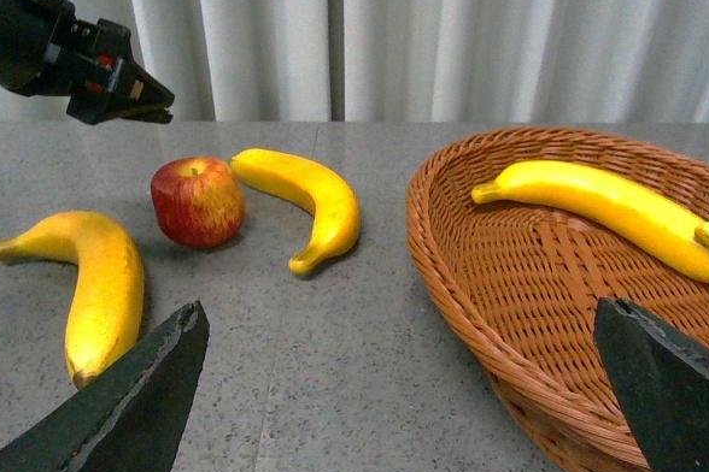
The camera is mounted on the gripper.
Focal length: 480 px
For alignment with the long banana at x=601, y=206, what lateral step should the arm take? 0.191 m to the right
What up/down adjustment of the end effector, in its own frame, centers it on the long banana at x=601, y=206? 0.120 m down
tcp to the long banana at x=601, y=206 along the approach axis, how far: 0.251 m
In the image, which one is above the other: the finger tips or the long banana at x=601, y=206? the long banana at x=601, y=206
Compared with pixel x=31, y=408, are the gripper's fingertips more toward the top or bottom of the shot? top
